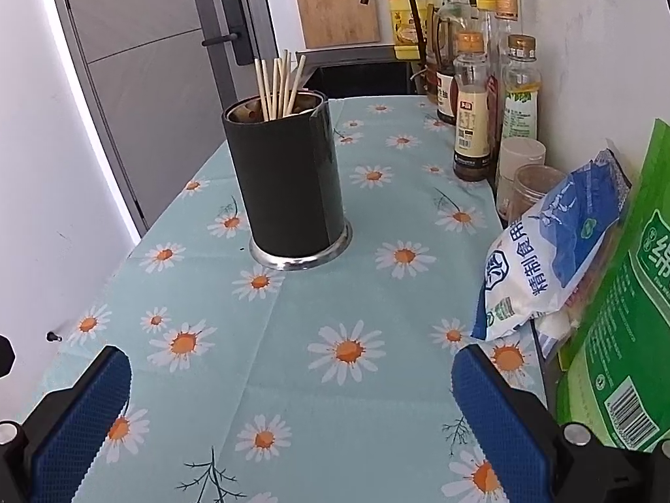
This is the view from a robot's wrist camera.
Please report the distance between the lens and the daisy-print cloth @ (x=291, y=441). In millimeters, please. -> 266 millimeters
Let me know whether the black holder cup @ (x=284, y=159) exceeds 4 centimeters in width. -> Yes
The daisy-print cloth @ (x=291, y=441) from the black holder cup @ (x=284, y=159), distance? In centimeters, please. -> 23.9 centimeters
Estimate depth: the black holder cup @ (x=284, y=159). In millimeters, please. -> 359 millimeters
